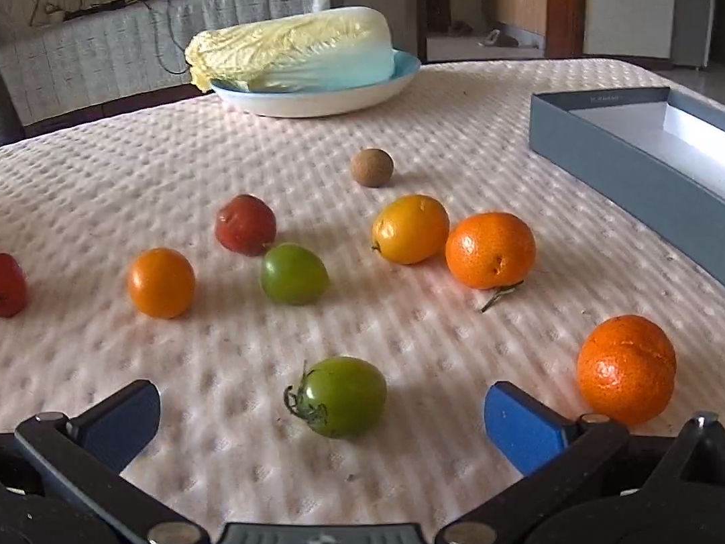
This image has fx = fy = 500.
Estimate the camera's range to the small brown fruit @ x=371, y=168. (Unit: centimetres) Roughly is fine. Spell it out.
Thirty centimetres.
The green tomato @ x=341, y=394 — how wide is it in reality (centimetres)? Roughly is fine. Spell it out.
Three centimetres.
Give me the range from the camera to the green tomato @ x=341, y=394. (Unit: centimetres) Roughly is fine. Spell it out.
Fifteen centimetres.
